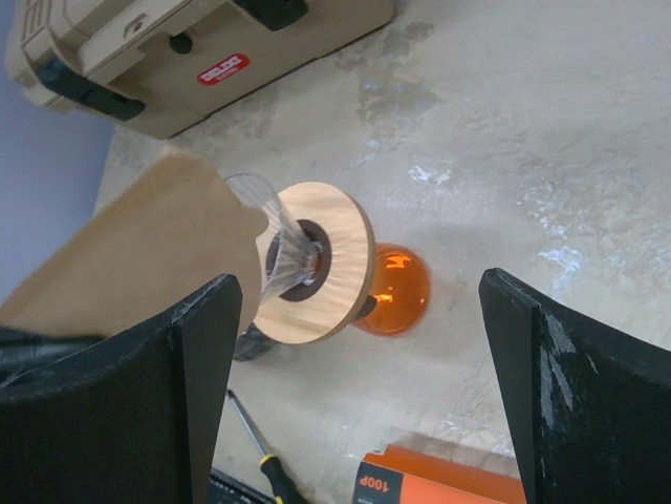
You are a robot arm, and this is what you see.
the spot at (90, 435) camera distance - 7.2 cm
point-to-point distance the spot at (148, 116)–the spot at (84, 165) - 25.8 cm
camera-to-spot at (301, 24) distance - 49.3 cm
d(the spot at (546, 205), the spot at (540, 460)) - 32.1 cm
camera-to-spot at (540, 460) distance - 10.1 cm
